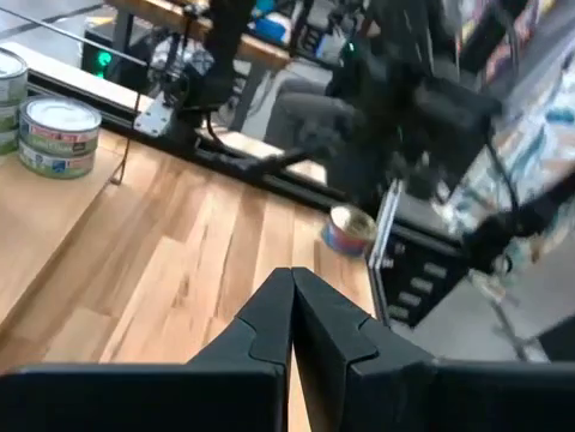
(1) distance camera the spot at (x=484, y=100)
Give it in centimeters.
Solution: It's roughly 36.6 centimeters from the lens.
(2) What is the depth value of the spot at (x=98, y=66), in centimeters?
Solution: Close to 213.8 centimeters.
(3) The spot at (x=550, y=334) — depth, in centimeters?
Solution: 231.5 centimeters or so.
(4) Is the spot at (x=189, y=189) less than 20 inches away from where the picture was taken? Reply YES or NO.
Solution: NO
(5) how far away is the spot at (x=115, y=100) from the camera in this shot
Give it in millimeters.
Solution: It's roughly 701 millimeters from the lens.
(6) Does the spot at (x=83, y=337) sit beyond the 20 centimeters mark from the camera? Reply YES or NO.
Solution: YES
